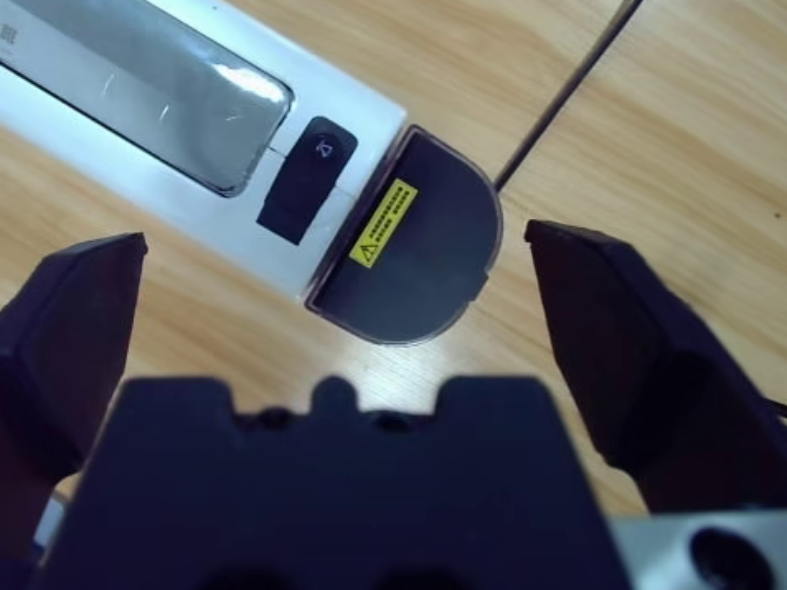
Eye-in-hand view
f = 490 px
Ignore everything else; how wide is the black button?
Options: 2.0 cm | 4.3 cm
=> 2.0 cm
What's the distance to the dark tank lid from the camera position?
Options: 12.1 cm | 47.6 cm | 24.0 cm | 94.2 cm
=> 24.0 cm
The dark tank lid width?
Options: 11.9 cm | 6.7 cm
=> 6.7 cm
Of the black button and the dark tank lid, name the bigger one.
Options: the black button | the dark tank lid
=> the dark tank lid
